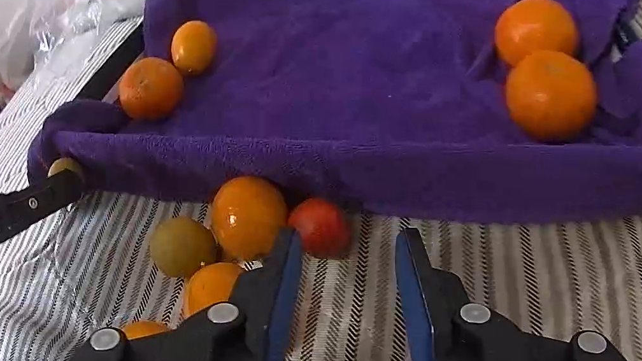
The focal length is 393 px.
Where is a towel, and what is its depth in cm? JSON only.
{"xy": [372, 63], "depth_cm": 21.8}
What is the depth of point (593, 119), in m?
0.155
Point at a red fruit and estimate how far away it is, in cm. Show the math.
Position in the image: (328, 226)
Edge pixels: (306, 199), (340, 258)
Span in the image = √((340 − 306)² + (258 − 199)²) = 68 px
True span ≈ 2.6 cm
Distance from the camera = focal length × true span / span in the image = 393 × 2.6 / 68 = 15.0 cm
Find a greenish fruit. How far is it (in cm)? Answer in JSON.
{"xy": [181, 246], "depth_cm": 14.1}
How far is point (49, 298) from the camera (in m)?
0.151
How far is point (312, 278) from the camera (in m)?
0.144
